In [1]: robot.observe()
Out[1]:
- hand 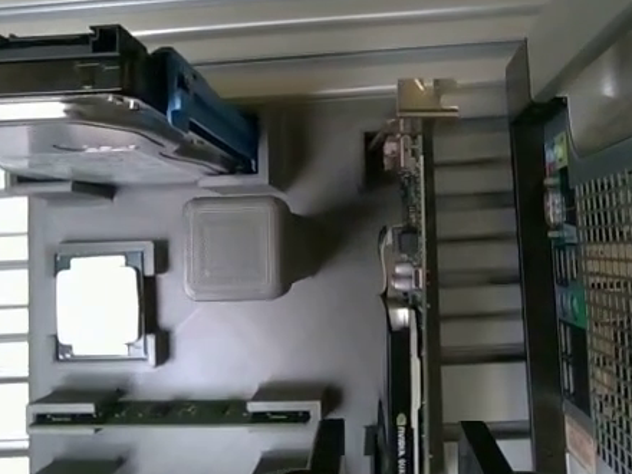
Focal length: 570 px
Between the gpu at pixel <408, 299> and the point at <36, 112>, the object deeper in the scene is the gpu at pixel <408, 299>.
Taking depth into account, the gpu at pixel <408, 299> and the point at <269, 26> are 0.175 m apart.
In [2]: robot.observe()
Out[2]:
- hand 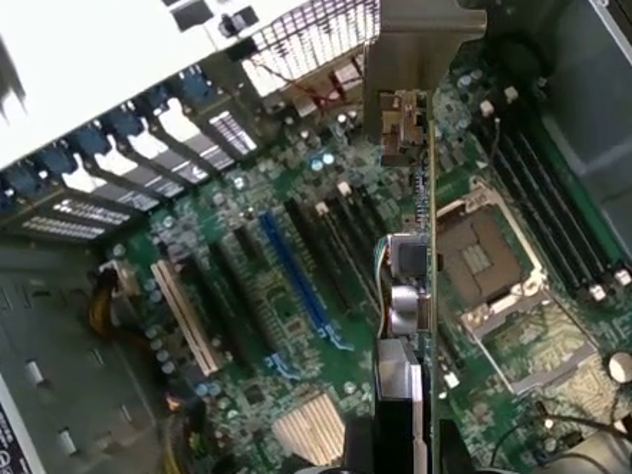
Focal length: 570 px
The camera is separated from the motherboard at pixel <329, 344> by 0.399 m.
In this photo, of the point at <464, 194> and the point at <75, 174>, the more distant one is the point at <464, 194>.
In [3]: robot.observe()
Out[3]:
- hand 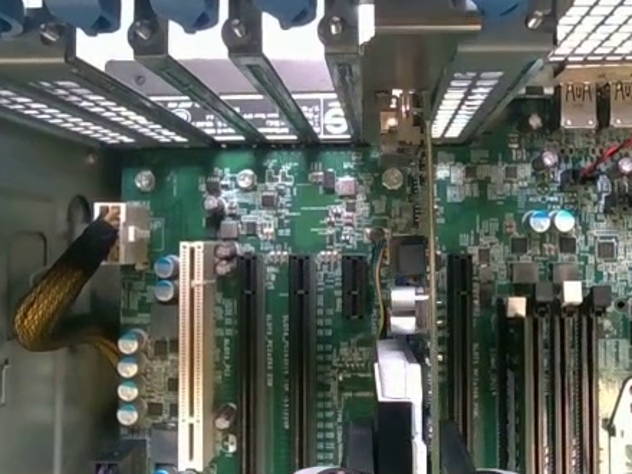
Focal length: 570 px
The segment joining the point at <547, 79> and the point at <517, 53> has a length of 0.086 m.
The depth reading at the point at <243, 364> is 0.227 m.
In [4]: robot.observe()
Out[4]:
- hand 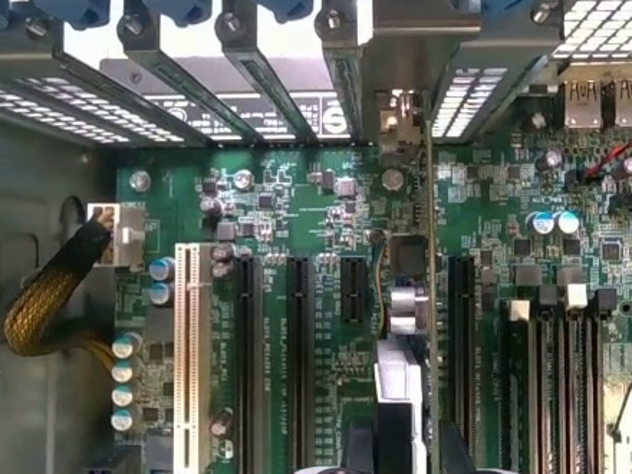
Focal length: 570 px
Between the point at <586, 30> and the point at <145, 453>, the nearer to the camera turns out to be the point at <586, 30>.
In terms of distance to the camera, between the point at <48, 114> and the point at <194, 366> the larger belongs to the point at <194, 366>.
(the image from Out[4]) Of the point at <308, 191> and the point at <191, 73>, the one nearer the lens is the point at <191, 73>.
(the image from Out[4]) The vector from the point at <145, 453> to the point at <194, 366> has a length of 0.042 m.
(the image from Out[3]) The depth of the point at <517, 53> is 0.114 m.
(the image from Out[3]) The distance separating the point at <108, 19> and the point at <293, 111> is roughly 0.071 m.
